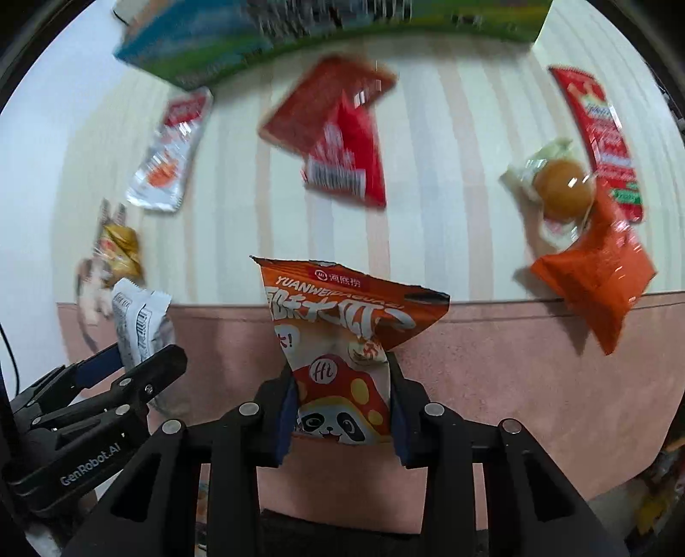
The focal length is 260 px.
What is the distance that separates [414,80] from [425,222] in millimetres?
134

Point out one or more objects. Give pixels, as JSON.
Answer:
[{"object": "long red packet", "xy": [600, 142]}, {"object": "green-blue box", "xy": [299, 38]}, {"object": "wrapped round bun", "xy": [561, 188]}, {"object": "orange bag", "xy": [600, 274]}]

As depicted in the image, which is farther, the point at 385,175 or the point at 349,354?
the point at 385,175

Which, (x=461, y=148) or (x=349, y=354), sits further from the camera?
(x=461, y=148)

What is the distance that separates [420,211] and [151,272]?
1.026ft

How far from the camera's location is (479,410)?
192mm

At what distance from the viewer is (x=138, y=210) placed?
0.887 feet

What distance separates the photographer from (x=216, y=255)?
24.1 centimetres

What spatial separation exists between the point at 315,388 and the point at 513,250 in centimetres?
17.8

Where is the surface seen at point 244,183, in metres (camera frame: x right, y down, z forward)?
(-0.091, -0.101, 0.224)

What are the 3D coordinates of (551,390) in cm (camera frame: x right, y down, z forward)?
(19.6, 9.2, 17.4)

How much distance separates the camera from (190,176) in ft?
0.789

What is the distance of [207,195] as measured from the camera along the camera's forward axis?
0.236 m

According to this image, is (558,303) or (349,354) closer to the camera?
(349,354)

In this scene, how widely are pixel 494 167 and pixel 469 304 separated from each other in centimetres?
11.3

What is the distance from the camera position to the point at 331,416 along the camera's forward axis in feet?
0.302

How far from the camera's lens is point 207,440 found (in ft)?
0.203

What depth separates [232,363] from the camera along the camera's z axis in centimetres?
24.7
